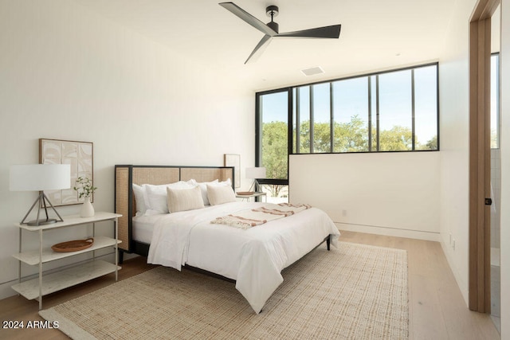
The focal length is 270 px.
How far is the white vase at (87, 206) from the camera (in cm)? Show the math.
Edges: (87, 197), (87, 217)
Actual span ≈ 21.6 cm
Apparent span = 217 - 197 = 20 px
Depth = focal length × actual span / apparent span = 270 × 21.6 / 20 = 291.6 cm
